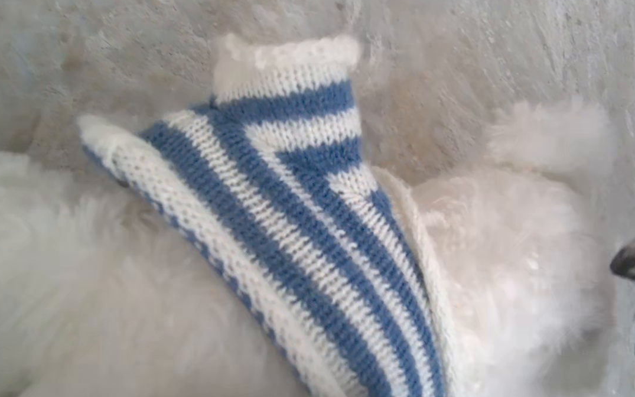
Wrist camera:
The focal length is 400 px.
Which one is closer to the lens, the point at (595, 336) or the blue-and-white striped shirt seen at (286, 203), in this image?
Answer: The blue-and-white striped shirt seen at (286, 203).
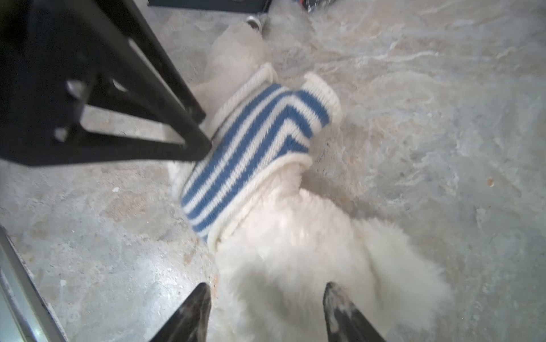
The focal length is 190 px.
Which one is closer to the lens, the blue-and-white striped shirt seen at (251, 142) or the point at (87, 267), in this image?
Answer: The blue-and-white striped shirt seen at (251, 142).
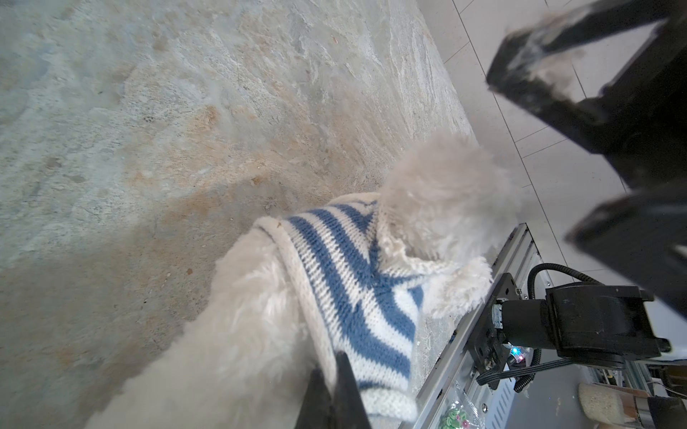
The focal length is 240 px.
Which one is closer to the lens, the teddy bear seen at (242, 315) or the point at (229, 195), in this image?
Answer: The teddy bear seen at (242, 315).
